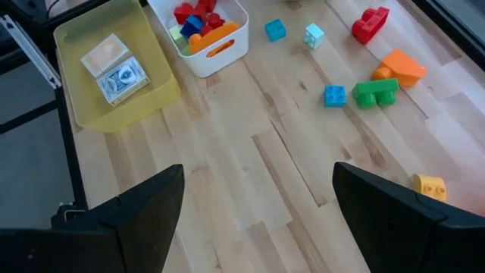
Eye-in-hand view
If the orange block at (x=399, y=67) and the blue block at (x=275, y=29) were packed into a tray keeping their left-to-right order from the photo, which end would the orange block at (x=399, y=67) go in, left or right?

Right.

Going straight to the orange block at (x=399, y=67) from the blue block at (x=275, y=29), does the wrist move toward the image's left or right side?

Right.

